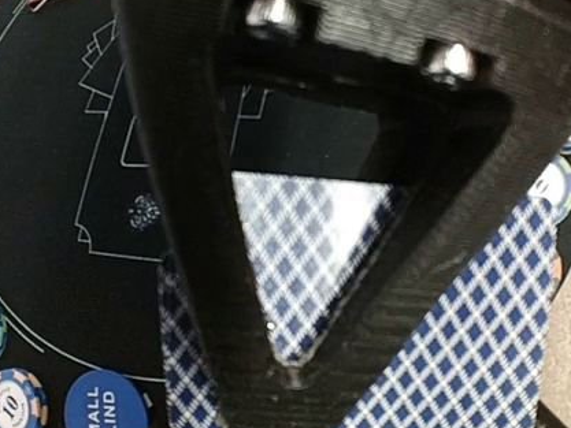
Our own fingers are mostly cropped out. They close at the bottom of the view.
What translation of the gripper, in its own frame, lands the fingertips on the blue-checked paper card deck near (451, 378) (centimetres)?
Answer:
right 1.4 centimetres, then up 3.0 centimetres, then back 1.6 centimetres
